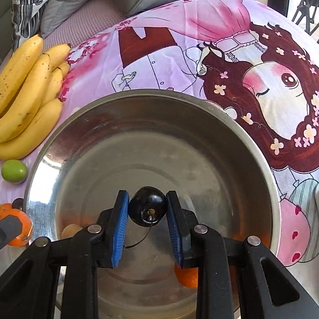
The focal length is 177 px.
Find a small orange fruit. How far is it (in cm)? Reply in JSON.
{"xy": [187, 277], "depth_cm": 9.6}
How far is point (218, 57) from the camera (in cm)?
17.6
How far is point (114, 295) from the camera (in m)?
0.128
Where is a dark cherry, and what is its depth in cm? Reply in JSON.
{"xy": [147, 207], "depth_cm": 11.1}
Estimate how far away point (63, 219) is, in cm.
17.2
